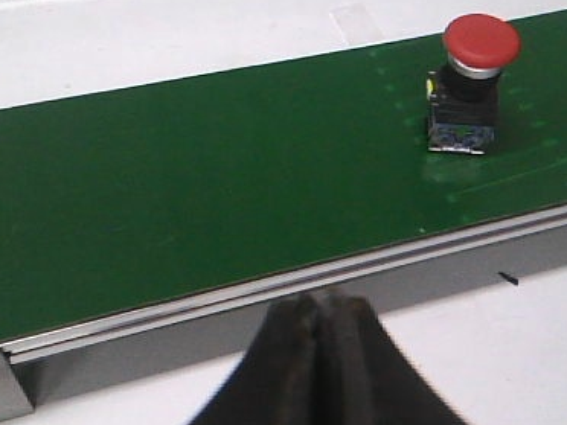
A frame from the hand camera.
<question>I'd like to know the width of the red button at (480, 41). Use centimeters.</question>
<answer>4</answer>
<question>Checking: how far is the red button at (480, 41) from my camera right now in centimeters?</question>
<answer>39</answer>
